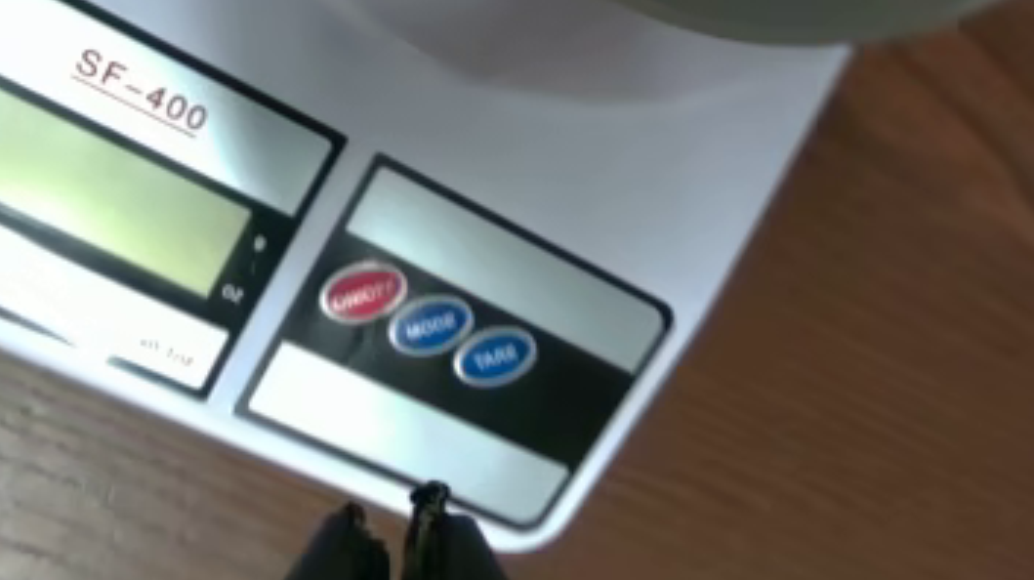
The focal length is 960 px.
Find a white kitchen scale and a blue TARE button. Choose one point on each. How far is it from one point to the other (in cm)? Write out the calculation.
White kitchen scale: pixel (373, 253), depth: about 17.1 cm
Blue TARE button: pixel (496, 355), depth: about 18.1 cm
Gap across the image: about 3.0 cm
Depth gap = 18.1 - 17.1 = 1.0 cm
Straight-line distance = sqrt(gap across the image^2 + depth gap^2) = sqrt(3.0^2 + 1.0^2) = 3.2 cm
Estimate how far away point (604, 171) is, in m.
0.17
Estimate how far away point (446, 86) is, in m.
0.17
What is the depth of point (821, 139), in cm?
20.6
